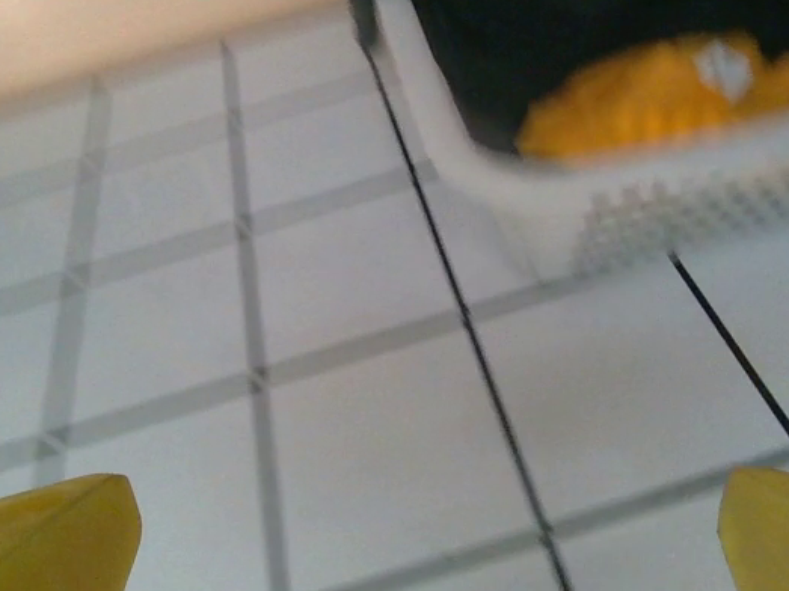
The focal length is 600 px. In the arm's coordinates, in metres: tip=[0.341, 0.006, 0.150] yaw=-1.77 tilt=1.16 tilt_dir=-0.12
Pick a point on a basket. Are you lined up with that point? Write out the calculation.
Basket: at (537, 196)
Where the gripper would land, going straight down: below the image
Error right in the image ≈ 0.029 m
Error up in the image ≈ 0.096 m
Image right, in the arm's axes = (cos(yaw), sin(yaw)) = (cos(-1.77), sin(-1.77)) = (-0.198, -0.980)
Image up, in the arm's axes = (-sin(yaw), cos(yaw)) = (0.980, -0.198)
Move = error right × image right + error up × image up = 0.029 × (-0.198, -0.980) + 0.096 × (0.980, -0.198) = (0.088, -0.047) m
Goal = tip + move = (0.341, 0.006) + (0.088, -0.047) = (0.429, -0.041) m
Distance to move = √(0.088² + (-0.047)²) = 0.100 m
Lined up (within 0.02 m)? 0.100 ≥ 0.02, so no
